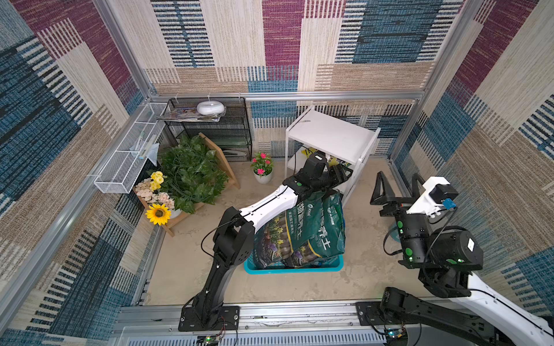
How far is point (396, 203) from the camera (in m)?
0.463
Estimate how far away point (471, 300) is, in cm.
42.9
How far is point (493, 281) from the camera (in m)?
0.690
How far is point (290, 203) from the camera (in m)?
0.638
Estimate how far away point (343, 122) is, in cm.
88.2
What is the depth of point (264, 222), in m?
0.584
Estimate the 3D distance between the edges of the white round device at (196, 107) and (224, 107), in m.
0.115
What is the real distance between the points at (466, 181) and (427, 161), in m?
0.219
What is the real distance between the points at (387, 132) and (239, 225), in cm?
95.6
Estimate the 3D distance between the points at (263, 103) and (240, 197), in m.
0.462
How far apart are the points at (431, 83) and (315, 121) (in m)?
0.514
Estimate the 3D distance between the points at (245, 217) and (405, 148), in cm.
100.1
